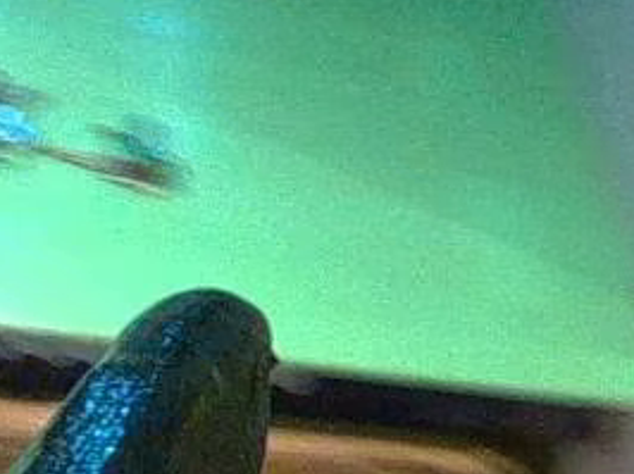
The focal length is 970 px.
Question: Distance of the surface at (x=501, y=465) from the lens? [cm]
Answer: 37

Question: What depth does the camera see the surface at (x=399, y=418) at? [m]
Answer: 0.36

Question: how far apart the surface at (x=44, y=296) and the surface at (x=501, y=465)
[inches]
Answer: 7

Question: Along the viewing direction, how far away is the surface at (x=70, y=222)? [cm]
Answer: 38

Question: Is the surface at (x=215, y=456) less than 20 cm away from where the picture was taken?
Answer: Yes.

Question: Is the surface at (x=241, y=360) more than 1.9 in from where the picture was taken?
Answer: Yes.

